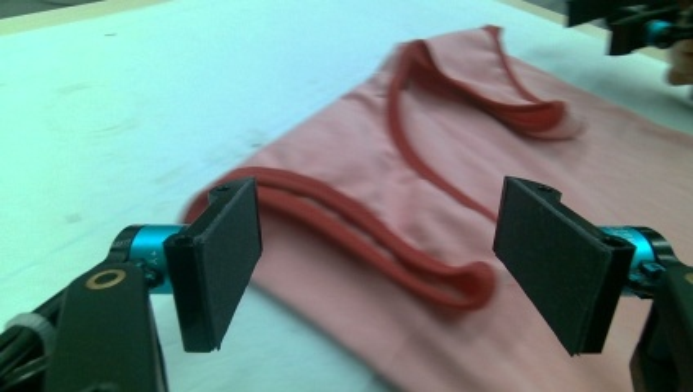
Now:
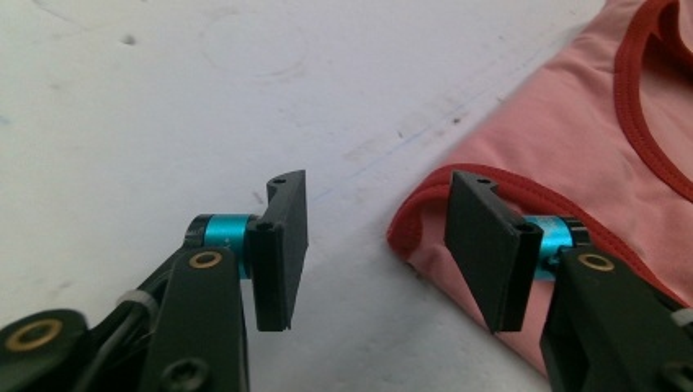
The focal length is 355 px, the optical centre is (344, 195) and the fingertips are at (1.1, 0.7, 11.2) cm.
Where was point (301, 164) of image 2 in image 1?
[116, 190]
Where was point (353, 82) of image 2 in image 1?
[175, 127]
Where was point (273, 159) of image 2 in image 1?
[91, 189]
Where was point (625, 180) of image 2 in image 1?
[375, 167]
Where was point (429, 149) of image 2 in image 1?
[225, 167]
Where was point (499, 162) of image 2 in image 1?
[270, 163]
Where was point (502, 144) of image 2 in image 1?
[277, 152]
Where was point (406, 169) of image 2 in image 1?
[202, 183]
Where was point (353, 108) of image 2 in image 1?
[171, 146]
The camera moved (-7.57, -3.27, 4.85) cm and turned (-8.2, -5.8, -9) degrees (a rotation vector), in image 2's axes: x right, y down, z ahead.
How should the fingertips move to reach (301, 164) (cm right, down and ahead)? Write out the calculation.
Match in image 1: (116, 190)
Lens distortion: small
Corrected for the turn = (116, 190) rotated by (8.2, 5.8, 9) degrees = (167, 109)
Parallax in x = 167 - 301 = -134 px
Pixels from centre = 167 - 344 = -177 px
Depth = (focal length · move right - pixels from centre · move ahead) / parallax = (355 · (-7.57) - (-177) · 4.85) / (-134) = (-2687.35 - (-858.45)) / (-134) = -1828.9 / (-134) = 13.6 cm
Right of the camera = (x - centre x) · depth / focal length = (301 - 344) · 13.6 / 355 = -1.6 cm
Down from the camera = (y - centre y) · depth / focal length = (164 - 195) · 13.6 / 355 = -1.2 cm
Offset = (right, down, depth) - fingertips = (-1.6, -1.2, 13.6) - (1.1, 0.7, 11.2) = (-2.7, -1.9, 2.4) cm
Would the fingertips close on that exact spot? no
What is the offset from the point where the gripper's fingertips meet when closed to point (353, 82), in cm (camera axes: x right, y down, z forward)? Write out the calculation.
Match in image 1: (175, 127)
Lens distortion: small
Corrected for the turn = (175, 127) rotated by (8.2, 5.8, 9) degrees = (227, 53)
Parallax in x = 227 - 353 = -126 px
Pixels from centre = 227 - 344 = -117 px
Depth = (focal length · move right - pixels from centre · move ahead) / parallax = (355 · (-7.57) - (-117) · 4.85) / (-126) = (-2687.35 - (-567.45)) / (-126) = -2119.9 / (-126) = 16.8 cm
Right of the camera = (x - centre x) · depth / focal length = (353 - 344) · 16.8 / 355 = 0.4 cm
Down from the camera = (y - centre y) · depth / focal length = (82 - 195) · 16.8 / 355 = -5.3 cm
Offset = (right, down, depth) - fingertips = (0.4, -5.3, 16.8) - (1.1, 0.7, 11.2) = (-0.7, -6.0, 5.6) cm
Would the fingertips close on that exact spot? no
